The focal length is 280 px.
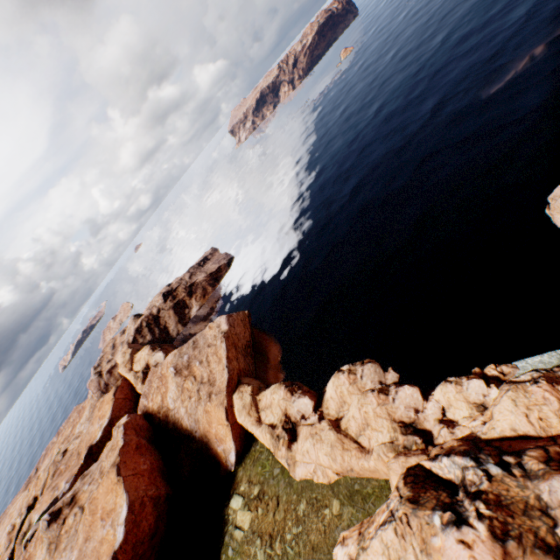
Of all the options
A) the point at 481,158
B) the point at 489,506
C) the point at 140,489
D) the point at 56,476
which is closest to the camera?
the point at 489,506

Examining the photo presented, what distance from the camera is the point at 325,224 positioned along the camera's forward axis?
5594 centimetres

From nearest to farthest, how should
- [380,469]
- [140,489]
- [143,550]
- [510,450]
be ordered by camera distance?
[510,450] → [380,469] → [143,550] → [140,489]

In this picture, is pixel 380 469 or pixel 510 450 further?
pixel 380 469

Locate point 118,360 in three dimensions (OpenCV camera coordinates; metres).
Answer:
(-41.51, 20.59, 72.00)

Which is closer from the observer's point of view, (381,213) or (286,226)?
(381,213)

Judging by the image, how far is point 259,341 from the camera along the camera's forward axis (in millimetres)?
49938

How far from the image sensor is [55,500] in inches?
1916

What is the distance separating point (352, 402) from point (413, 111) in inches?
2245

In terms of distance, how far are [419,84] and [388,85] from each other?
14208mm

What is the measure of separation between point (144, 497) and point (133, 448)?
343 inches

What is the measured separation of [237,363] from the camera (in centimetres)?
4259

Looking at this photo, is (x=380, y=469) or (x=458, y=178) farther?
(x=458, y=178)

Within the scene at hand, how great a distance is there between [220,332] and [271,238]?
104 feet

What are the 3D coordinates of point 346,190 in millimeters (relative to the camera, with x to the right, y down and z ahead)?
(13746, -18418, 57500)

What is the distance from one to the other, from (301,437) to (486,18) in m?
83.3

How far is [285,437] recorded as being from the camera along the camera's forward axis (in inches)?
1186

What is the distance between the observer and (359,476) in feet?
80.6

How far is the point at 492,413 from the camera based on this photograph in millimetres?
19281

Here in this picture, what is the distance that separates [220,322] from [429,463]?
3545cm

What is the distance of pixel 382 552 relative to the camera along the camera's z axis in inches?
599

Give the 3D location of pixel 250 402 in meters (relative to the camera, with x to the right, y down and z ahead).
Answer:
(-3.79, 15.79, 36.22)

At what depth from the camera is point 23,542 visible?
46625 mm
